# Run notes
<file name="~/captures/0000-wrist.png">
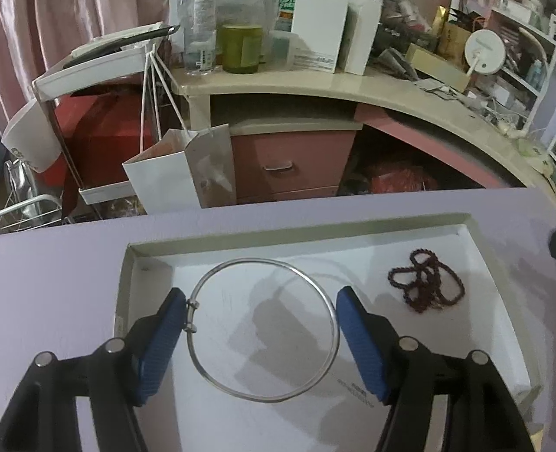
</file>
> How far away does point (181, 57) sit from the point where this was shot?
~40.5 cm
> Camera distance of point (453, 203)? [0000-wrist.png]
~26.3 cm
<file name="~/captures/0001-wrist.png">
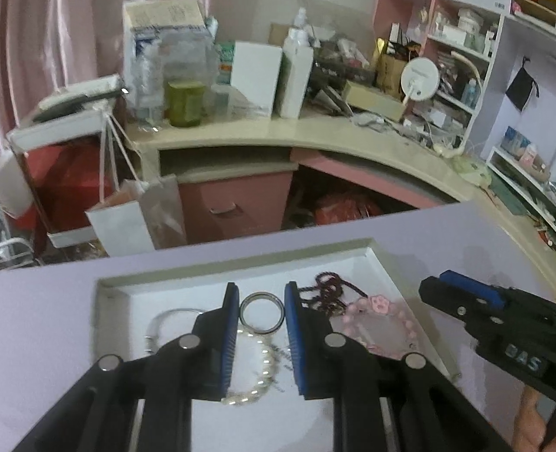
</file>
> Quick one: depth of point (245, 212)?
~71.5 cm
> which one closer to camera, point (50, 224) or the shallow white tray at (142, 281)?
the shallow white tray at (142, 281)
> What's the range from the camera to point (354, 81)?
~84.9 cm
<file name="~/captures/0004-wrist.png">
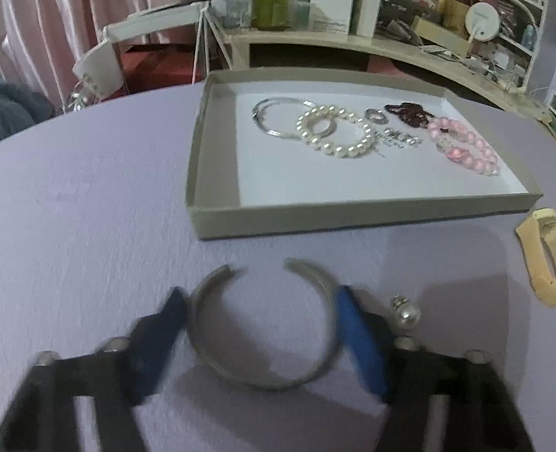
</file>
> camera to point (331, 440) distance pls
~8.5 cm
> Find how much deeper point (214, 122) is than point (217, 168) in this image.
~3.4 cm
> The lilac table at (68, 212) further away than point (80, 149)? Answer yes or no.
no
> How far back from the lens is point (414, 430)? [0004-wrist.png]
~4.2 cm
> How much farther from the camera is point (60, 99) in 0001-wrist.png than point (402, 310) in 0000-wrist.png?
24.1 cm
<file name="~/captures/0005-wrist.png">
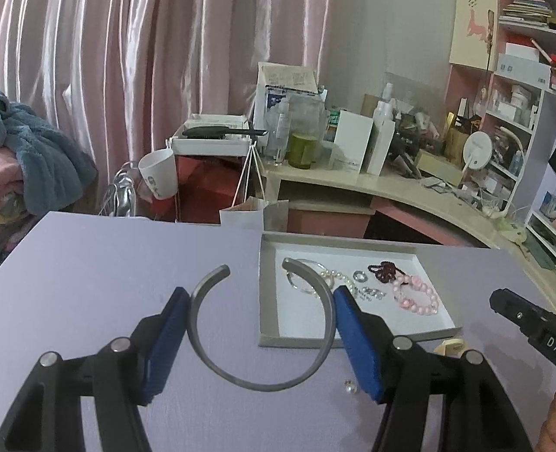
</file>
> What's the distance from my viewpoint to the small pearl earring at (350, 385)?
~25.0 cm
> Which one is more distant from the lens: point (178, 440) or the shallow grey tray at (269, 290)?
the shallow grey tray at (269, 290)
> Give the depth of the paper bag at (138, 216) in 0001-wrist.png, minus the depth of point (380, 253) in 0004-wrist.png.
29.7 cm
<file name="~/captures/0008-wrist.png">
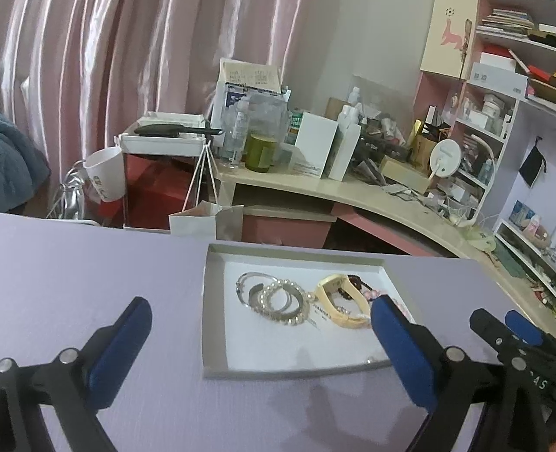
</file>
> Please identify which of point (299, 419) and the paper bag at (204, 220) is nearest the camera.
point (299, 419)
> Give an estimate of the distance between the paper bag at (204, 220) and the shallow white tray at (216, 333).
~38.2 cm
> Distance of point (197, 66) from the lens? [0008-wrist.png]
~80.5 cm
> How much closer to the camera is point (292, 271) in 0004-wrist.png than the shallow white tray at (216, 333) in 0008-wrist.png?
13.3 cm
